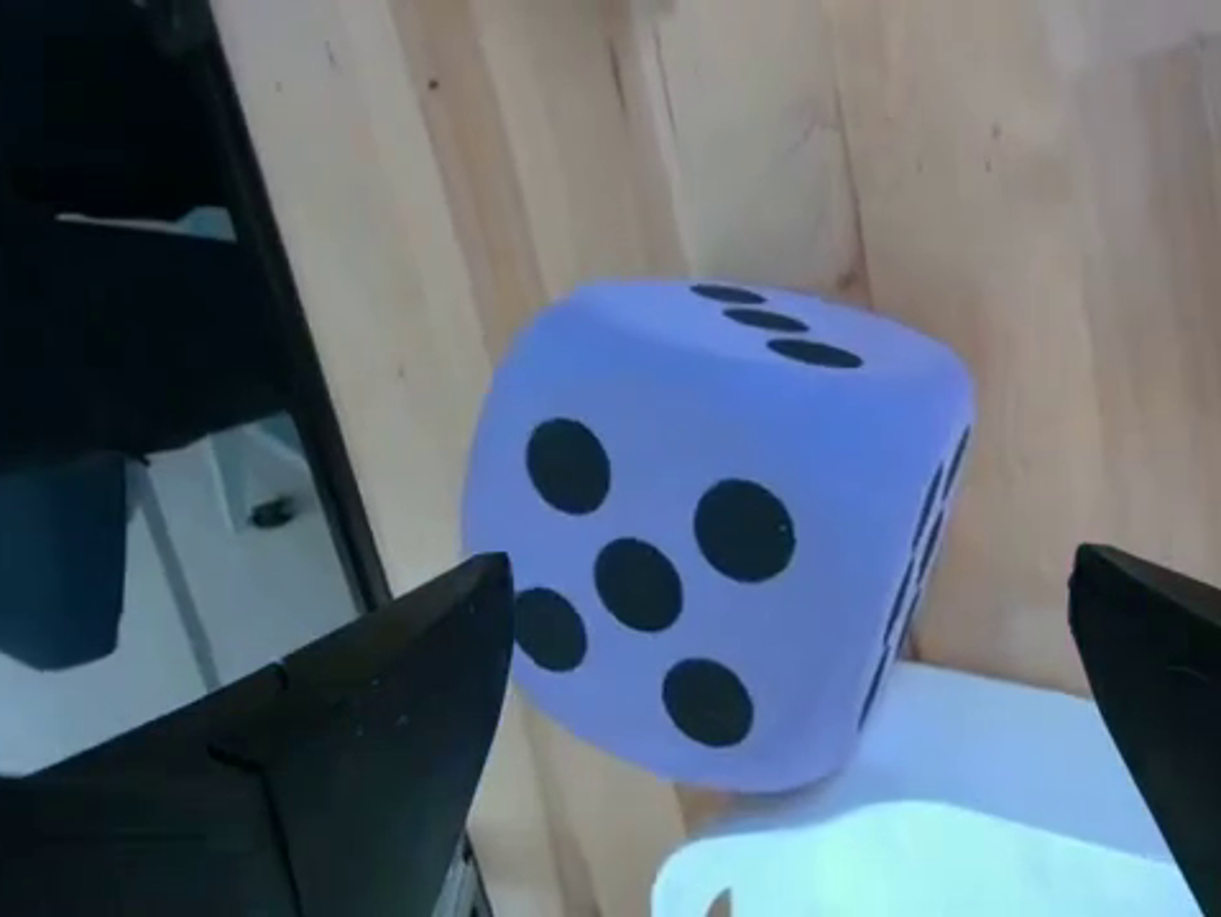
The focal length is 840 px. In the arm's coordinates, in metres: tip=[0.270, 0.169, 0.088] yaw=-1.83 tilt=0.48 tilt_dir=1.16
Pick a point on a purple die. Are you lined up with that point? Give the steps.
Purple die: at (724, 425)
Where the gripper would land: (859, 549)
Error right in the picture ~ -0.021 m
Error up in the picture ~ 0.017 m
Picture right, in the arm's axes = (cos(yaw), sin(yaw)) = (cos(-1.83), sin(-1.83)) = (-0.256, -0.967)
Picture up, in the arm's axes = (-sin(yaw), cos(yaw)) = (0.967, -0.256)
Move = error right * picture right + error up * picture up = -0.021 * (-0.256, -0.967) + 0.017 * (0.967, -0.256) = (0.022, 0.016) m
Goal = tip + move = (0.270, 0.169) + (0.022, 0.016) = (0.292, 0.185) m
Length of the move = sqrt(0.022**2 + 0.016**2) = 0.027 m
Lined up (within 0.02 m)? 0.027 >= 0.02, so no
